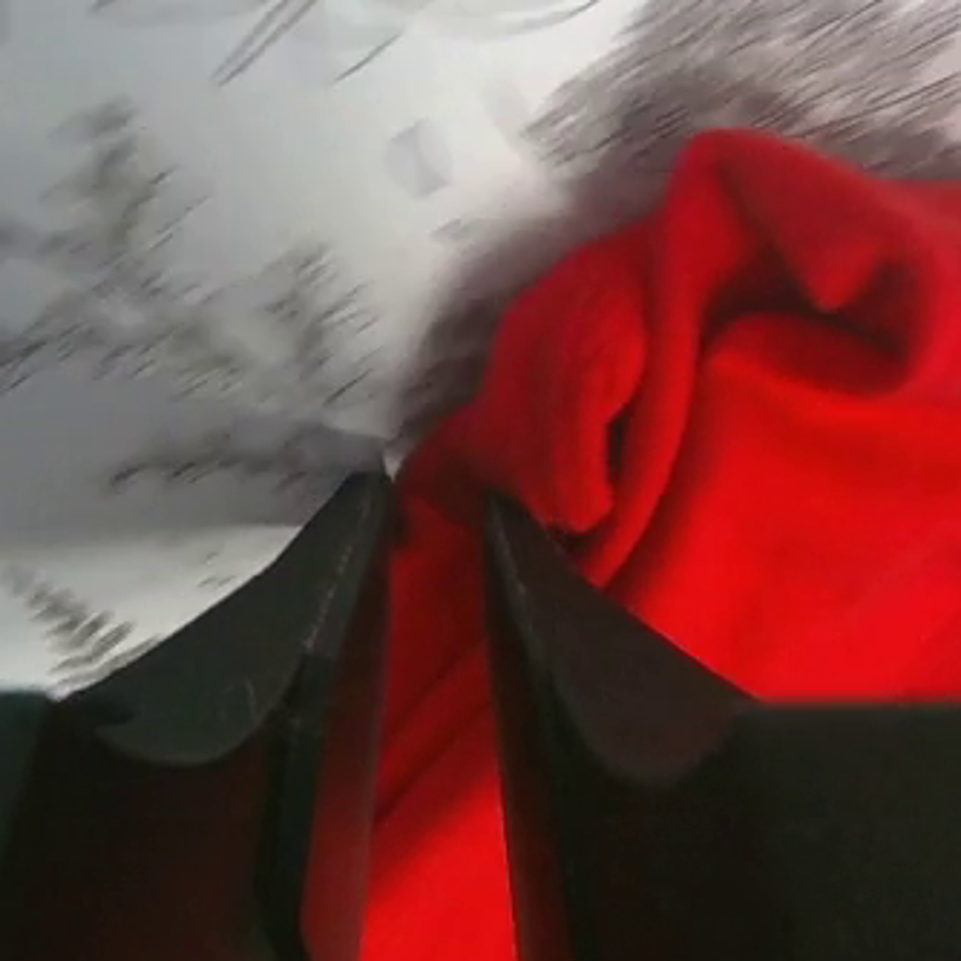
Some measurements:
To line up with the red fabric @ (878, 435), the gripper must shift right.
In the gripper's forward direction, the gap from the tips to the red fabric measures 1.3 centimeters.
